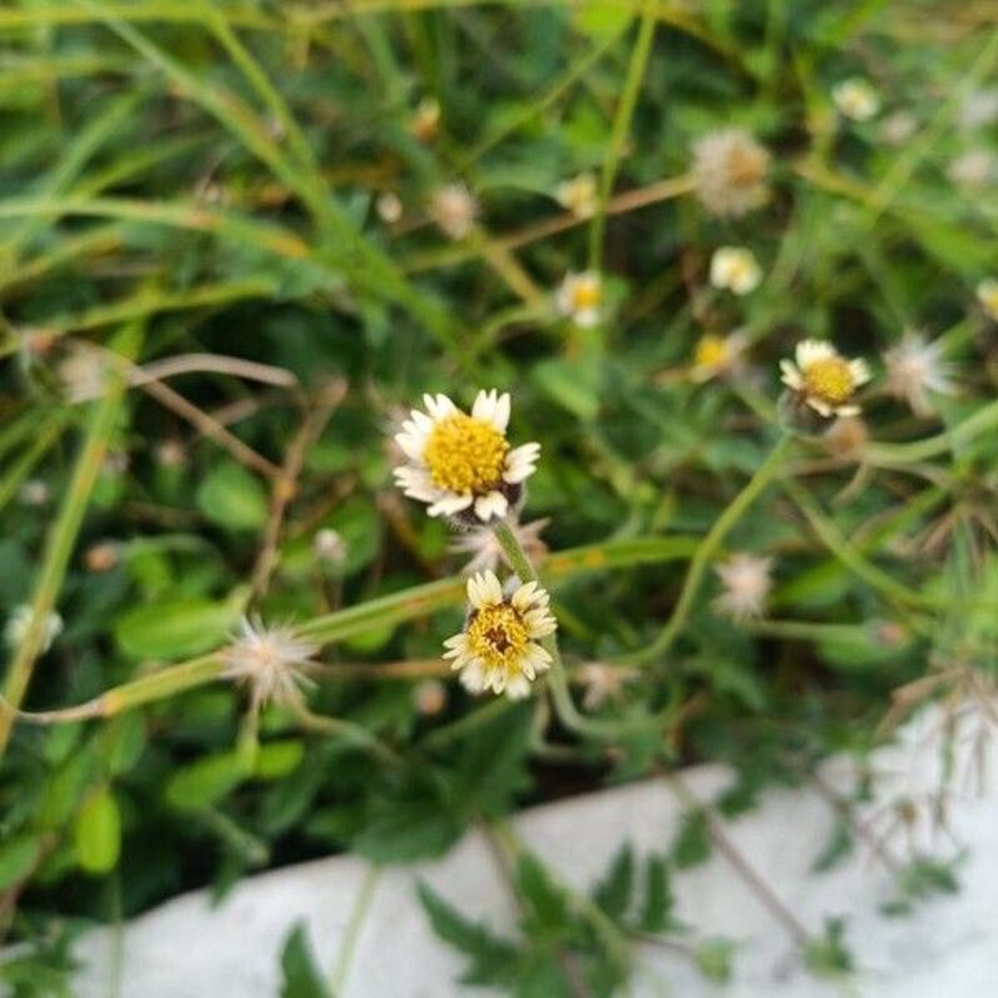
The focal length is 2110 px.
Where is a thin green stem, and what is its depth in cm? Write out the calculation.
Position in the image: (709, 553)
Endpoints: (636, 664), (787, 434)
Size in the image = sqrt((787 - 636)**2 + (664 - 434)**2) = 275 px
Real size ~ 3.9 cm
Distance from the camera = focal length * real size / size in the image = 2110 * 3.9 / 275 = 29.9 cm
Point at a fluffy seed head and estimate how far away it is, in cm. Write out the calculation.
Position in the image: (268, 662)
Endpoints: (237, 634), (300, 691)
Size in the image = sqrt((300 - 237)**2 + (691 - 634)**2) = 85 px
Real size ~ 1.1 cm
Distance from the camera = focal length * real size / size in the image = 2110 * 1.1 / 85 = 27.3 cm
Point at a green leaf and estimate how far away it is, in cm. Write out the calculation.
Position in the image: (175, 627)
Endpoints: (115, 637), (238, 617)
Size in the image = sqrt((238 - 115)**2 + (637 - 617)**2) = 125 px
Real size ~ 1.8 cm
Distance from the camera = focal length * real size / size in the image = 2110 * 1.8 / 125 = 30.4 cm
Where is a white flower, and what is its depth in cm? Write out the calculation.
Position in the image: (463, 458)
Endpoints: (396, 436), (529, 476)
Size in the image = sqrt((529 - 396)**2 + (476 - 436)**2) = 139 px
Real size ~ 1.6 cm
Distance from the camera = focal length * real size / size in the image = 2110 * 1.6 / 139 = 24.3 cm
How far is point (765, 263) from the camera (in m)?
0.366
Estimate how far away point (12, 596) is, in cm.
32.3
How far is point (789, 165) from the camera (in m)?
0.368
